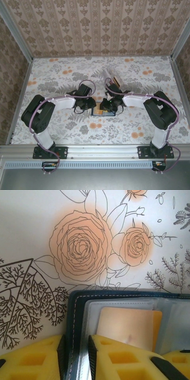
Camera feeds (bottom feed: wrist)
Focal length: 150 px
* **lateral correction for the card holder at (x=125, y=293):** Right
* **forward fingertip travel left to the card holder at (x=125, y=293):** 21 mm
